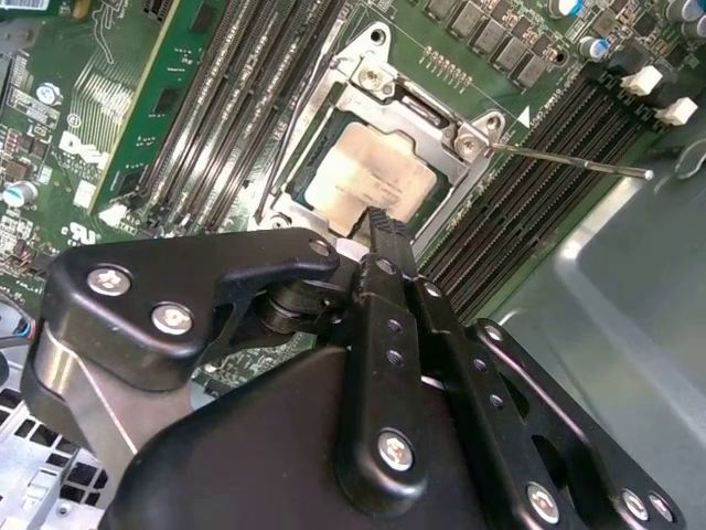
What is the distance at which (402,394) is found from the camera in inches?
2.91

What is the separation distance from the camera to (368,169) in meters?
0.173

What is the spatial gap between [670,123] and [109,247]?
7.44 inches

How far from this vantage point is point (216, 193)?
18.1 cm

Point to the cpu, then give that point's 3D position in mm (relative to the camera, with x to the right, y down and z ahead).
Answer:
(360, 182), at (4, -32, 175)

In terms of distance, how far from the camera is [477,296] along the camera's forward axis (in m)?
0.212

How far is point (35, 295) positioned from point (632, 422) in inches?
9.84

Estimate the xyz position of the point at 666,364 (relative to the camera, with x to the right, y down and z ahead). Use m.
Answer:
(0.100, 0.032, 0.137)

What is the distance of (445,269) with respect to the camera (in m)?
0.203

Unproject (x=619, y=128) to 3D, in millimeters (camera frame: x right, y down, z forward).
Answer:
(107, -54, 173)

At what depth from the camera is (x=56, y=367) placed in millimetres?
69

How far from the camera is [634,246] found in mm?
169

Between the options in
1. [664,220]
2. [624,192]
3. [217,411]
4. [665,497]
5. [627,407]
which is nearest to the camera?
[217,411]

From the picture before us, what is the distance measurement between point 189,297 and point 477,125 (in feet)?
0.455

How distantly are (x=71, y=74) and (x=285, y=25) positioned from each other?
3.21 inches

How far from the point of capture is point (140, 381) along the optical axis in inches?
2.59

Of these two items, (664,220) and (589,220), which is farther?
(589,220)

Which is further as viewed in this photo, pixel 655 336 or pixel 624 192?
pixel 624 192
